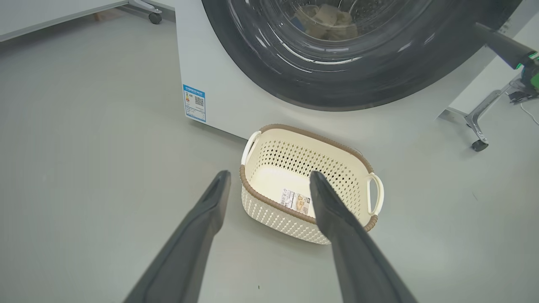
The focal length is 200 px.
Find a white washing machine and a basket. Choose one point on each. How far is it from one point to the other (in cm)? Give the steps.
White washing machine: at (348, 70), depth ~ 36.2 cm
Basket: at (287, 152), depth ~ 53.9 cm
Difference across the image ~ 17.9 cm
Depth difference = 53.9 - 36.2 = 17.7 cm
Distance = sqrt(difference across the image**2 + depth difference**2) = sqrt(17.9**2 + 17.7**2) = 25.2 cm
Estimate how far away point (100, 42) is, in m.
0.820
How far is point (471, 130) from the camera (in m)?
1.024
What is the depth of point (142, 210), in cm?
42.8
